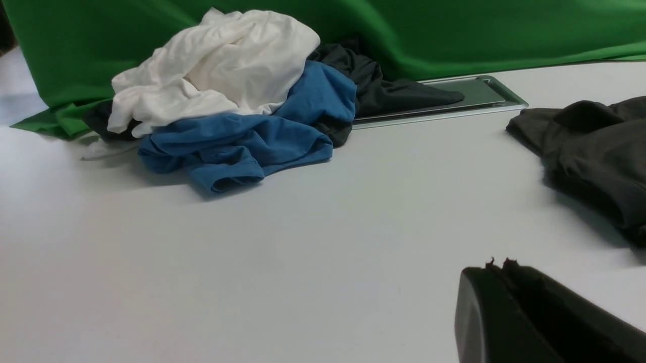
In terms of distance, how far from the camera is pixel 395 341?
0.286 m

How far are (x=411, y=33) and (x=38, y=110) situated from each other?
55.1 centimetres

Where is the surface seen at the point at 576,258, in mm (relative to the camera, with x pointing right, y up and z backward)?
(184, -52, -334)

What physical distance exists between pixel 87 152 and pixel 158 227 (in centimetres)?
19.8

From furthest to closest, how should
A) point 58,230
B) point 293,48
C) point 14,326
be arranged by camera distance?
1. point 293,48
2. point 58,230
3. point 14,326

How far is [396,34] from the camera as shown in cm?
62.5

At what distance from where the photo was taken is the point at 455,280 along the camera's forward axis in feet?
1.066

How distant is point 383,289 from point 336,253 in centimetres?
5.2

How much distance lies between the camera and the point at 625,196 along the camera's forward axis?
0.346m

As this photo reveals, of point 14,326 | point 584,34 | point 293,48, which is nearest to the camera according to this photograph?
point 14,326

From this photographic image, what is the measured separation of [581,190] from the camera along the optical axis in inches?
15.35

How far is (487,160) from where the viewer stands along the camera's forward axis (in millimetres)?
461

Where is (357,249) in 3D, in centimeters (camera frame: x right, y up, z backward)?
(2.6, -5.0, -36.0)

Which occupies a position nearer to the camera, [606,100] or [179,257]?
[179,257]

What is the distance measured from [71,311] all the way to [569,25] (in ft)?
2.253

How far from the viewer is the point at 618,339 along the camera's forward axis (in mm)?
86

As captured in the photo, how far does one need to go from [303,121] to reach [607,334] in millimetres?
432

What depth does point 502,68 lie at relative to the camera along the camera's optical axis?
0.665 metres

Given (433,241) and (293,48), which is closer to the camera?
(433,241)

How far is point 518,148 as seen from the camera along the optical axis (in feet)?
1.564

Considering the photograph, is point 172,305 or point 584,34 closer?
point 172,305

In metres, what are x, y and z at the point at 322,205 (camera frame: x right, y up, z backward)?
(-0.002, -0.017, -0.413)

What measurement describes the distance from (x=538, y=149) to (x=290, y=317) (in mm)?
315
